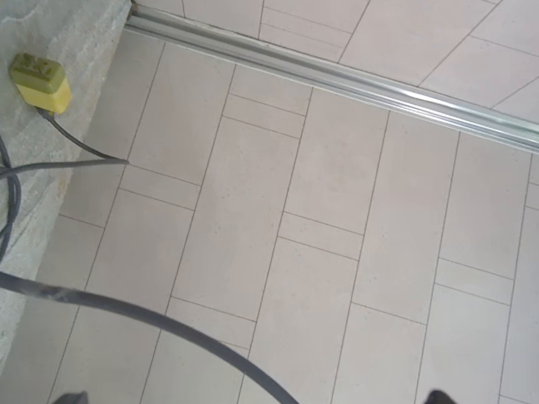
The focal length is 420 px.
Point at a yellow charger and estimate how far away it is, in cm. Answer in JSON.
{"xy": [37, 76], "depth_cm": 36.7}
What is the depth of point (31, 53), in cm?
39.3
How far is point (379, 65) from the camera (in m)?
0.632
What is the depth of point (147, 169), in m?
0.629
